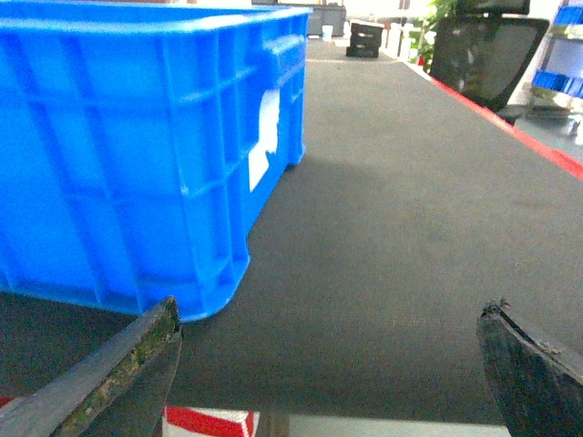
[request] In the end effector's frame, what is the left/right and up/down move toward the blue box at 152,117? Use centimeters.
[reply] left 7.8, up 3.1
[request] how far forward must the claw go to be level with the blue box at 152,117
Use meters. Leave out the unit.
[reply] 0.093
